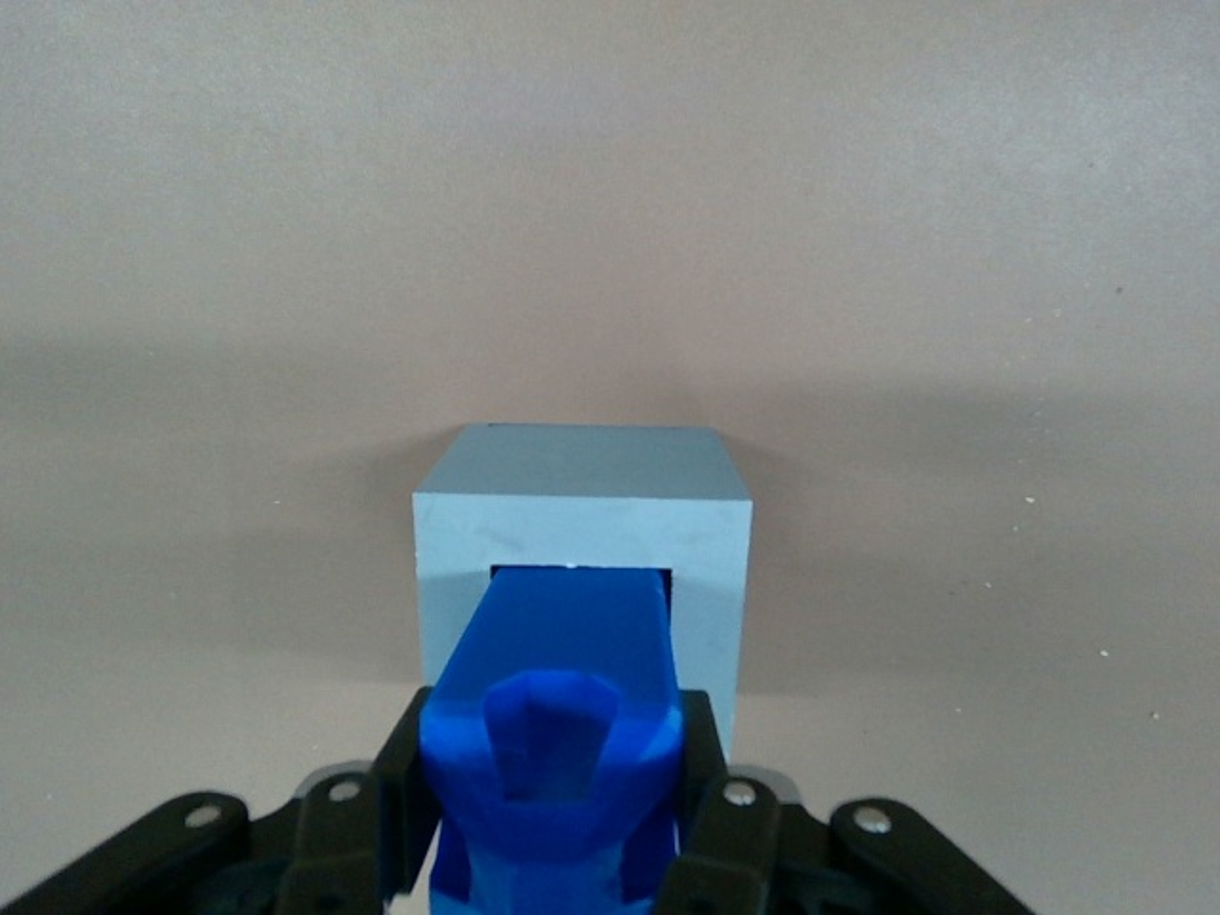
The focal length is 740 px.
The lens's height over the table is 10.3 inches.
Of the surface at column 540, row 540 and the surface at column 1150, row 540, the surface at column 540, row 540 is higher.
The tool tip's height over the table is 5.0 inches.
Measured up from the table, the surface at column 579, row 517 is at 3.0 inches.
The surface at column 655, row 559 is 3.1 inches above the table.
